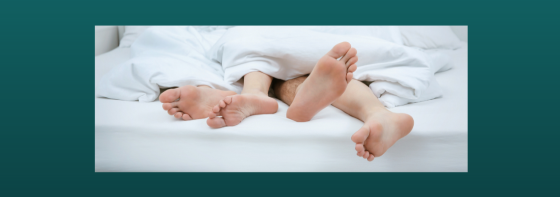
What's the distance from my viewpoint to the white duvet (metres)? No need to be exact. Use a full sentence.

The white duvet appears at a camera distance of 1.4 meters.

